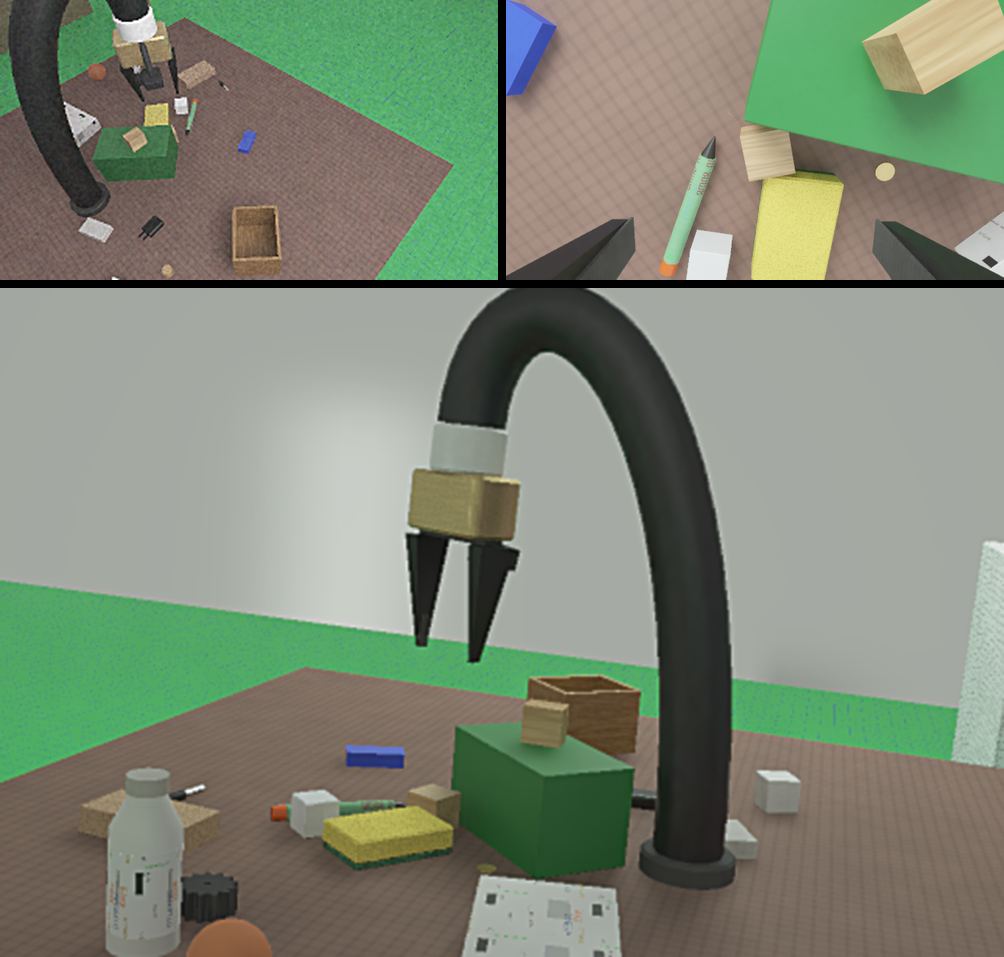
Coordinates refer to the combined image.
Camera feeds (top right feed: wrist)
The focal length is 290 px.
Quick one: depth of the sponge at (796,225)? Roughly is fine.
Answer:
25 cm
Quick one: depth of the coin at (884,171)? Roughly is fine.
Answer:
27 cm
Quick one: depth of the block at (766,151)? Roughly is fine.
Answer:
23 cm
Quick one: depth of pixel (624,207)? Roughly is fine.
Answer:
28 cm
